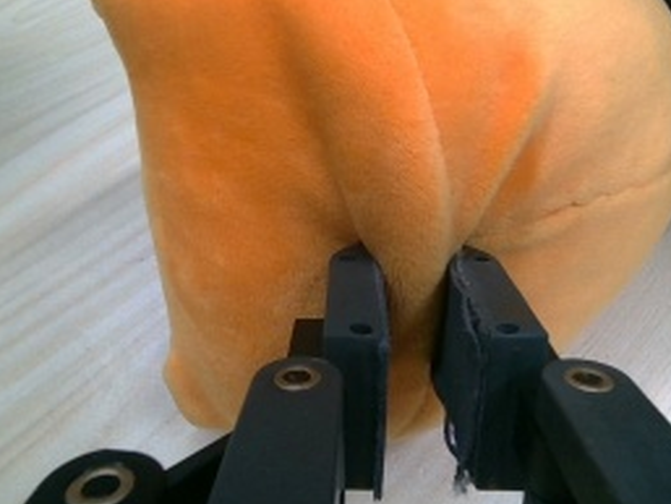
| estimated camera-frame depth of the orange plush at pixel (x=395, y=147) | 8 cm |
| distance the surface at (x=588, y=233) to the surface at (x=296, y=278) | 5 cm |
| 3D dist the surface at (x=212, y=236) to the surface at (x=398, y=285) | 3 cm |
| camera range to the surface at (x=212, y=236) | 9 cm |
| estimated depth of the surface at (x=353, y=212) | 9 cm |
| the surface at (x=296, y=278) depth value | 9 cm |
